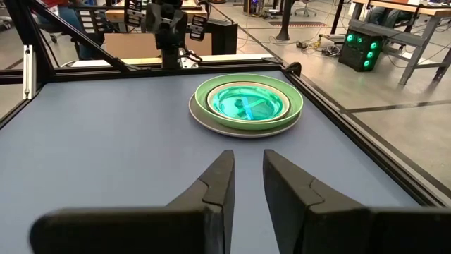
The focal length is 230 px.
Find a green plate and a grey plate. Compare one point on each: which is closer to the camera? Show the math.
Green plate: pixel (220, 80), depth ≈ 61.8 cm
Grey plate: pixel (206, 121), depth ≈ 48.1 cm
Depths: 48.1 < 61.8
Answer: grey plate
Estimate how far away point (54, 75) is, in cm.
67.7
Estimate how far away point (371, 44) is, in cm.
329.2
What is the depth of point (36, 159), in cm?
39.9
